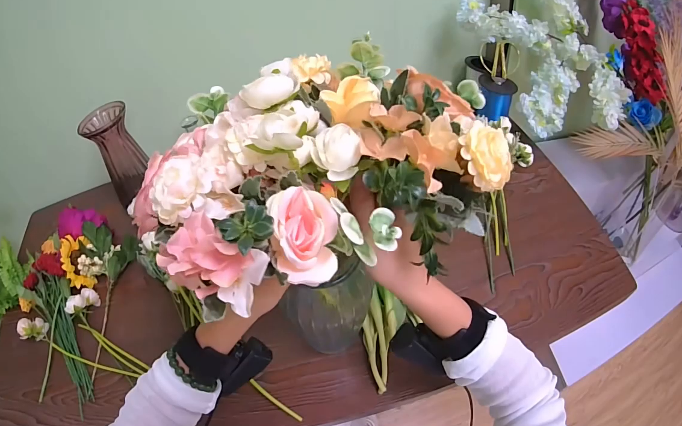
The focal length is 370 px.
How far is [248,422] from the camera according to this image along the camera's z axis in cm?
40.1

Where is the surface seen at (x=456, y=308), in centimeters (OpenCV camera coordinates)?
(10.2, 8.0, 30.3)

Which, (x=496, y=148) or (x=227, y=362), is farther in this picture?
(x=227, y=362)

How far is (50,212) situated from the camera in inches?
25.32

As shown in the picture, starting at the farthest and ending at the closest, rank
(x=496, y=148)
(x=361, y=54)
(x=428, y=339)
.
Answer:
(x=428, y=339), (x=361, y=54), (x=496, y=148)

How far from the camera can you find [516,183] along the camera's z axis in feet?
2.11

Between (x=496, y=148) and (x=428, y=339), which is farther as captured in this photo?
(x=428, y=339)

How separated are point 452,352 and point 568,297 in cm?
30.8

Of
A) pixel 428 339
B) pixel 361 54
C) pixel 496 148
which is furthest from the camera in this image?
pixel 428 339

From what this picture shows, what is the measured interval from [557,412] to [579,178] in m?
0.85

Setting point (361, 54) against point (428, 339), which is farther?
point (428, 339)

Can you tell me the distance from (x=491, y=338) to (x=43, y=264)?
686mm

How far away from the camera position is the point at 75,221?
539 mm

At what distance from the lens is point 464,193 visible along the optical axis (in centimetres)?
23.8

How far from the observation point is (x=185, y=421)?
0.29 meters

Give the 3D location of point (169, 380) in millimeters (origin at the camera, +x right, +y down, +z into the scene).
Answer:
(-152, 153, 285)

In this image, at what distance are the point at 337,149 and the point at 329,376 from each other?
33.0cm

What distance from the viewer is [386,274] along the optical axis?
28.8 centimetres

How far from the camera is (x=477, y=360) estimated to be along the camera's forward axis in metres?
0.30

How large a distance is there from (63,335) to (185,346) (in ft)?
1.17

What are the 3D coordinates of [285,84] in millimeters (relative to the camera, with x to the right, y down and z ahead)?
(-36, -88, 241)

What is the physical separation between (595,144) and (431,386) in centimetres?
68.1

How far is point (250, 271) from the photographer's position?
7.92 inches
